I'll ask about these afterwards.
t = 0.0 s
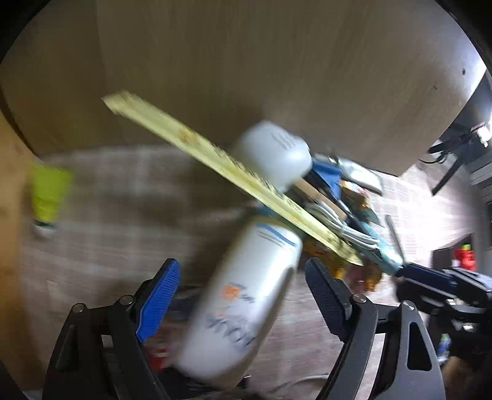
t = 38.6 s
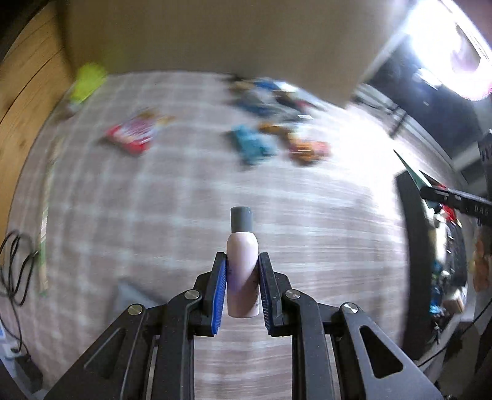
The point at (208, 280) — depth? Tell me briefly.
Around 9.0 centimetres.
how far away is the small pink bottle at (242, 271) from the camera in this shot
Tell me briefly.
I'd estimate 10.3 centimetres.
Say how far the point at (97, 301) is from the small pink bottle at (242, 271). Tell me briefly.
I get 12.9 centimetres.
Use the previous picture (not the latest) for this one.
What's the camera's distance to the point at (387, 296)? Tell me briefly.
19.7 centimetres or so.
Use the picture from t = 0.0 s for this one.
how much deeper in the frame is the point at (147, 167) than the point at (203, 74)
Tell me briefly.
Just about 6.7 centimetres.
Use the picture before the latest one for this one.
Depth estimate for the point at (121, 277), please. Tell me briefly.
Maybe 15.6 centimetres.
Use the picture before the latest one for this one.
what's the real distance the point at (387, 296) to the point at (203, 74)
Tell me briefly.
My estimate is 35.2 centimetres.
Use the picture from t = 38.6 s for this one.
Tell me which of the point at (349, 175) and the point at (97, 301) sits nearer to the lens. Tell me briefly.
The point at (97, 301) is closer to the camera.
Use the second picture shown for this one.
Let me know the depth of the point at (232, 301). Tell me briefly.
I'd estimate 10.1 centimetres.
